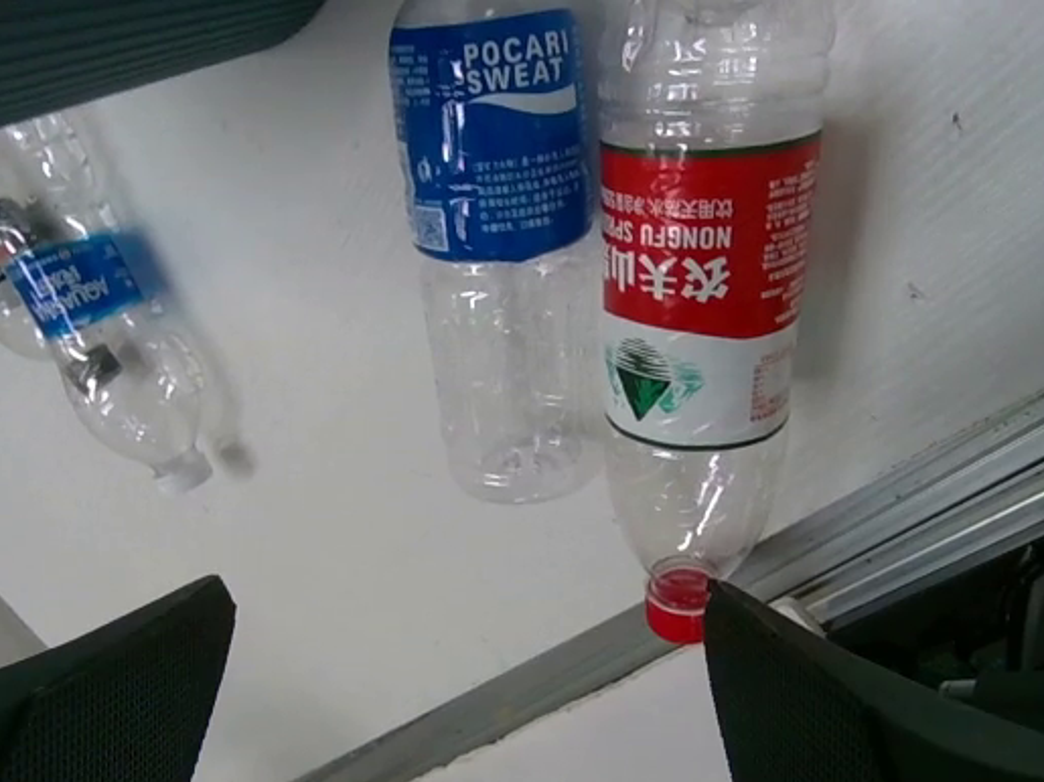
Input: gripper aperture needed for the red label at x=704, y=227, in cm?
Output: The red label at x=704, y=227: about 5.7 cm.
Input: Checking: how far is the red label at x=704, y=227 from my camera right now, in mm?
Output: I'd say 216 mm.
